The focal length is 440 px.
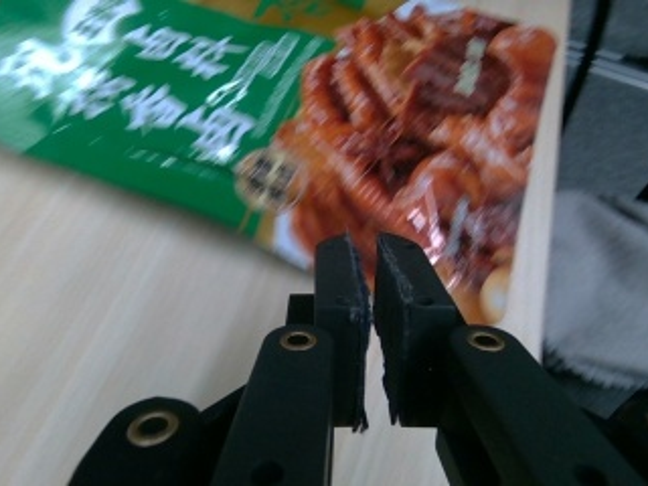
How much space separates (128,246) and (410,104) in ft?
0.405

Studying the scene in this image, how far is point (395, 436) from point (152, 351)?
0.274 feet

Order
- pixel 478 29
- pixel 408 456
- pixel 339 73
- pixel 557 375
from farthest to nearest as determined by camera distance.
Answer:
pixel 557 375, pixel 478 29, pixel 339 73, pixel 408 456

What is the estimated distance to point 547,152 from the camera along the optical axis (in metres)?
0.191

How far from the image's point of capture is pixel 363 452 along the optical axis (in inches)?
5.40

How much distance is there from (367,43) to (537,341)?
141mm

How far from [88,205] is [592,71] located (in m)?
1.200

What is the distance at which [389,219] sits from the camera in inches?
6.21

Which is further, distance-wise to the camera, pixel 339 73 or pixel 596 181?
pixel 596 181

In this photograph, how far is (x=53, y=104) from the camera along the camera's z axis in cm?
16.8

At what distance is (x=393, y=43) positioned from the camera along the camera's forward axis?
7.72 inches

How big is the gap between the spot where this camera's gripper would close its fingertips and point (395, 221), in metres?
0.049

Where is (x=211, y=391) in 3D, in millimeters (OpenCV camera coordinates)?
(-36, 48, 140)

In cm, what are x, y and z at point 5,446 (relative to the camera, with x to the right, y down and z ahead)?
(-9.4, 6.0, 12.9)

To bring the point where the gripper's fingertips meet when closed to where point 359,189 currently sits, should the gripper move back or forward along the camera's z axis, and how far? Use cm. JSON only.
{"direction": "forward", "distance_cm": 4.8}

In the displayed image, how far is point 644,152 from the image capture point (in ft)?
3.096

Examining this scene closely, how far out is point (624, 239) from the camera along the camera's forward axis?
0.252 metres

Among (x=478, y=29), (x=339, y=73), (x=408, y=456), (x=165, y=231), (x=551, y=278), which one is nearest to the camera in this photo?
(x=408, y=456)

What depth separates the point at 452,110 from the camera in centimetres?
18.4

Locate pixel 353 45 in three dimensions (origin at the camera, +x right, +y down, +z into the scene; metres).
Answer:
(0.013, -0.087, 0.192)

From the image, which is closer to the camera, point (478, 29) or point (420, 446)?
point (420, 446)

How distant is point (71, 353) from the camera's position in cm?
14.1

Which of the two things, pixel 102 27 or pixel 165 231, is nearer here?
pixel 165 231

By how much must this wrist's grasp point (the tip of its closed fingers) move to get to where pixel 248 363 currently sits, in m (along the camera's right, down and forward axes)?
(-0.035, 0.032, 0.032)

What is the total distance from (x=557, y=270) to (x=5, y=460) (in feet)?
0.874

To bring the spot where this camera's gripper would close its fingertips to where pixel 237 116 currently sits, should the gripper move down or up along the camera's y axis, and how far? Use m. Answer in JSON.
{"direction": "up", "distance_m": 0.057}

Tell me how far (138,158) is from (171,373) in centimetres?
7.7
